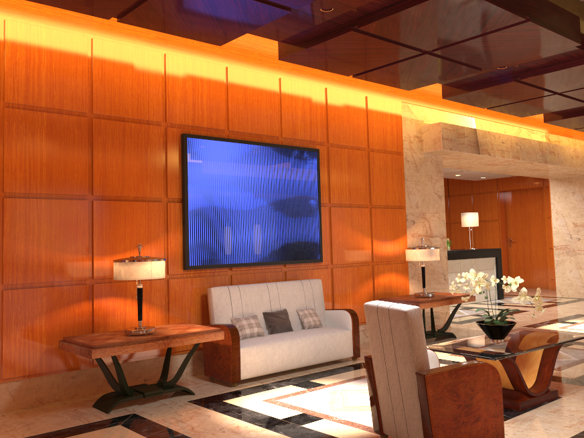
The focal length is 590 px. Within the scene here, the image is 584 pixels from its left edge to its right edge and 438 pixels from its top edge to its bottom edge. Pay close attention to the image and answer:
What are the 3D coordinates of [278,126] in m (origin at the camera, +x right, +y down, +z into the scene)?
(-0.16, -1.13, 7.27)

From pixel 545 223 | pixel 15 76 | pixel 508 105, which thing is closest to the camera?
pixel 15 76

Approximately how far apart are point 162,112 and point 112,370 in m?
2.66

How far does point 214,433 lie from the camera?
4389mm

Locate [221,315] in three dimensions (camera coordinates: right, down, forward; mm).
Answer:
(-739, 1003, 6240)

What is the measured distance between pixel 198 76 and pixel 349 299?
350 centimetres

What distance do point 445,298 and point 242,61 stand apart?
4031 mm

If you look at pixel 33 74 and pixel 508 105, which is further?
pixel 508 105

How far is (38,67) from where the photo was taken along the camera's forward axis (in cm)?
541

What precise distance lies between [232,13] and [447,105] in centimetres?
573

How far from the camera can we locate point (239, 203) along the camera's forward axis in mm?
6760

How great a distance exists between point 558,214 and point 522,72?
7.67 metres

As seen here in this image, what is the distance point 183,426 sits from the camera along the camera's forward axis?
457cm

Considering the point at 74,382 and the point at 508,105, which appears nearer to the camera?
the point at 74,382

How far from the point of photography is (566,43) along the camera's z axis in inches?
230

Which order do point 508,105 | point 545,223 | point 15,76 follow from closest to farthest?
1. point 15,76
2. point 508,105
3. point 545,223

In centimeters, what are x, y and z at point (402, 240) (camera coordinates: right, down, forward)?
(163, 32, 873)

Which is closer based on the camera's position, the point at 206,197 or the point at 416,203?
the point at 206,197

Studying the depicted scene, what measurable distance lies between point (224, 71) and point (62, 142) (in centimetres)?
212

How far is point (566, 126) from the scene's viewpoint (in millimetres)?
10270

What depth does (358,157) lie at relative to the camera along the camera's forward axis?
8194 millimetres

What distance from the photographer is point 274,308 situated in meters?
6.68

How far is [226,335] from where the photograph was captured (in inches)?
230
